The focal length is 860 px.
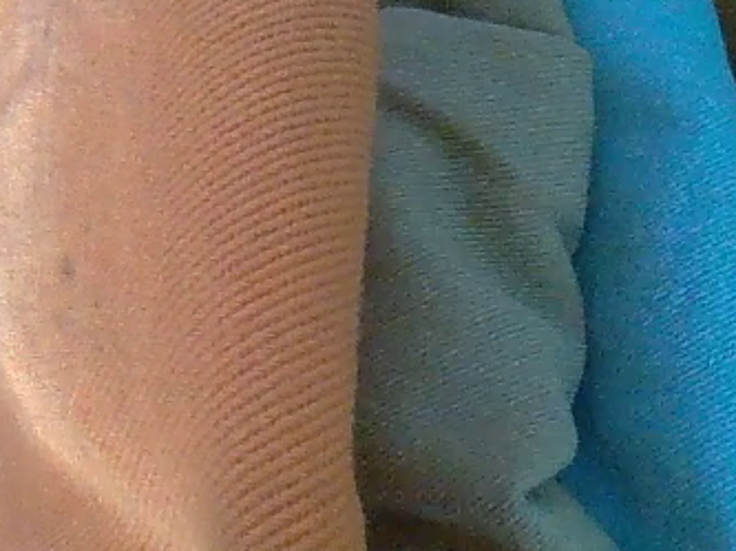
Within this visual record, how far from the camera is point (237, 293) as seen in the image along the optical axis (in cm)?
8.0

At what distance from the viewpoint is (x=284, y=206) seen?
0.08 meters

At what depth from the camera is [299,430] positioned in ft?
0.25

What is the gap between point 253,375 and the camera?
7.8 cm

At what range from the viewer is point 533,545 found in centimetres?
10.2

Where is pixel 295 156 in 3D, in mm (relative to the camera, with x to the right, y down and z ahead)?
(-7, -11, 83)

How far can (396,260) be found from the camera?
109mm

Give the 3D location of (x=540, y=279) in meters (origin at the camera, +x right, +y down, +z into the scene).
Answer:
(0.022, 0.001, 0.116)

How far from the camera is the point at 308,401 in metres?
0.08

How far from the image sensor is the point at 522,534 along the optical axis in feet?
0.34

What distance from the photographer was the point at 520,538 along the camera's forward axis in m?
0.10
